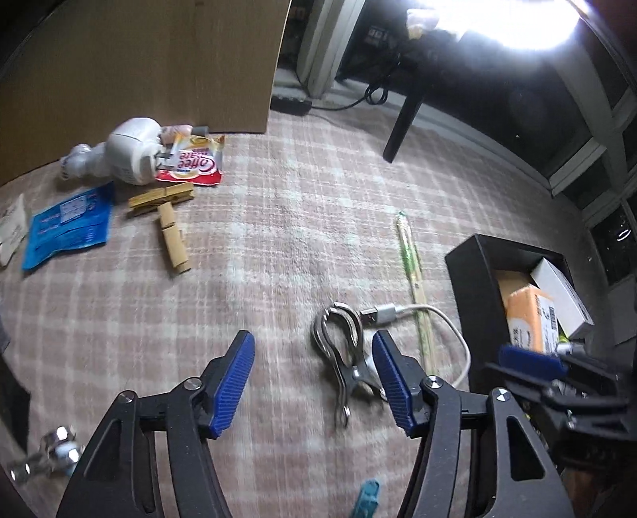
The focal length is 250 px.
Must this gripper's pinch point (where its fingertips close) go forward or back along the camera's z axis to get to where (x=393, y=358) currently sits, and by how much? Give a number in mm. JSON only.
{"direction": "back", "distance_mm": 39}

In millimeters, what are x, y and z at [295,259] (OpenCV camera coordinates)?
(-14, -8, 183)

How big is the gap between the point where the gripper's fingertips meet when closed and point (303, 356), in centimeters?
3.4

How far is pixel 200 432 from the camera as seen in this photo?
0.06 metres

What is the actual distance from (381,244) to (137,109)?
0.29 m

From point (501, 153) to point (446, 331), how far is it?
536 mm

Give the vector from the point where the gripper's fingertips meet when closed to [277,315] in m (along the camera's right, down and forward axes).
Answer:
(-0.025, -0.004, 0.032)

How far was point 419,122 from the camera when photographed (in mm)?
343

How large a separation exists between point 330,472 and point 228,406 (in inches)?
4.36

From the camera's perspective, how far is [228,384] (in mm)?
80

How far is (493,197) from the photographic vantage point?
0.32 meters

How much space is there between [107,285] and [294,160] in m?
0.20

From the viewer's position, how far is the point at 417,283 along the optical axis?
7.95 inches

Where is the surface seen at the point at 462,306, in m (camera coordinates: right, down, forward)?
(0.139, 0.034, 0.199)

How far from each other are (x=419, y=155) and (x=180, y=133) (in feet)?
0.99

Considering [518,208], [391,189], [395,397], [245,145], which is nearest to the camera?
[395,397]

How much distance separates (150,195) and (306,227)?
0.14 m

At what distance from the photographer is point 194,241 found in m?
0.17

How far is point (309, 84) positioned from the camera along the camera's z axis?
0.912 feet

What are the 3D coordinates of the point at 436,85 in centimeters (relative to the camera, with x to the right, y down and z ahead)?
(22.3, -33.9, 31.0)

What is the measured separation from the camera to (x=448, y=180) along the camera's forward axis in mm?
288

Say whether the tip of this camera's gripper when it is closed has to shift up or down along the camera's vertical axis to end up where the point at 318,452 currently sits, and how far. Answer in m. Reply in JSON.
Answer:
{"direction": "down", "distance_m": 0.086}

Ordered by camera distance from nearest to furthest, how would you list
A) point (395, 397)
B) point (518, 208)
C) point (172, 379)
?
point (395, 397), point (172, 379), point (518, 208)

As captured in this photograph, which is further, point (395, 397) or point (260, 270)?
point (260, 270)

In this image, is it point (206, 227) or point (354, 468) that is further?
point (206, 227)

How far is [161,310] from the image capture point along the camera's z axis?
143 millimetres
